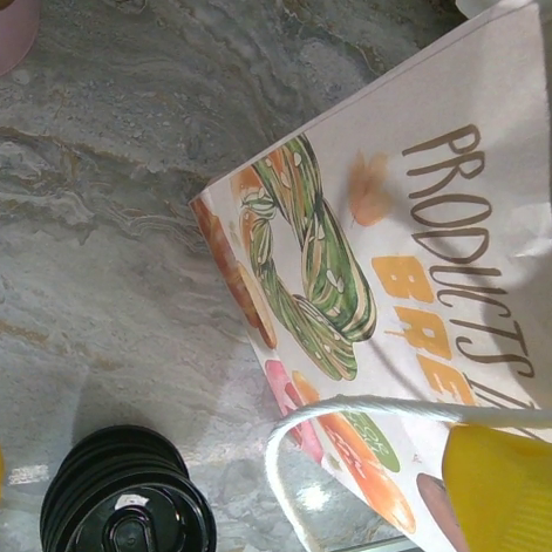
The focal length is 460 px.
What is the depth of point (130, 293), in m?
0.325
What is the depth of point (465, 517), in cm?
8.6
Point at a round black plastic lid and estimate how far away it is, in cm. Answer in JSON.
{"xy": [122, 503], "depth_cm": 25.2}
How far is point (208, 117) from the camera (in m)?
0.338
